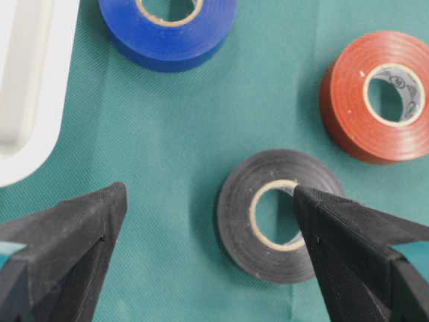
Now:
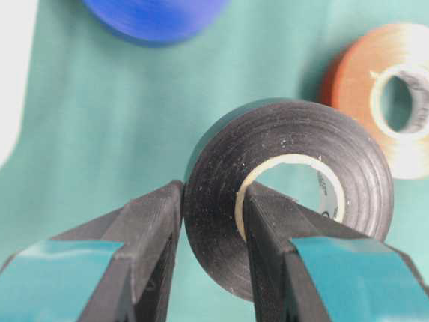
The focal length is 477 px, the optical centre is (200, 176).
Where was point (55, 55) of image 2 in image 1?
[88, 84]
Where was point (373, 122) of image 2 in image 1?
[369, 114]
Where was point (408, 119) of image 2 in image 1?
[401, 115]
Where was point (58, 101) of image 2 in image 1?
[93, 122]
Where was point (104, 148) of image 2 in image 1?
[135, 159]
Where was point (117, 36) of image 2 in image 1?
[140, 63]
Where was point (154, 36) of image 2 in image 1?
[172, 57]
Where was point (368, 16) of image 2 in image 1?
[351, 32]
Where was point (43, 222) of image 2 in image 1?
hidden
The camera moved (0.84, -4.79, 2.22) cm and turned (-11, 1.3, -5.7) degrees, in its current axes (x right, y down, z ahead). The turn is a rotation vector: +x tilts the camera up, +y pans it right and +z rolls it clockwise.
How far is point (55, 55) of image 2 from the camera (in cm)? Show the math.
In image 1: (88, 84)
Lens distortion: small
Corrected for the turn = (88, 84) rotated by (11, -1.3, 5.7) degrees = (84, -29)
Shift in y = -29 - 55 = -84 px
Pixels from centre = -29 - 176 = -205 px
Depth = (focal length × move down - pixels from centre × move ahead) / shift = (477 × (-4.79) - (-205) × 2.22) / (-84) = (-2284.83 - (-455.1)) / (-84) = -1829.73 / (-84) = 21.8 cm
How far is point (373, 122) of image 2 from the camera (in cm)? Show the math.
In image 1: (369, 114)
Lens distortion: small
Corrected for the turn = (369, 114) rotated by (11, -1.3, 5.7) degrees = (374, 36)
Shift in y = 36 - 122 = -86 px
Pixels from centre = 36 - 176 = -140 px
Depth = (focal length × move down - pixels from centre × move ahead) / shift = (477 × (-4.79) - (-140) × 2.22) / (-86) = (-2284.83 - (-310.8)) / (-86) = -1974.03 / (-86) = 23.0 cm
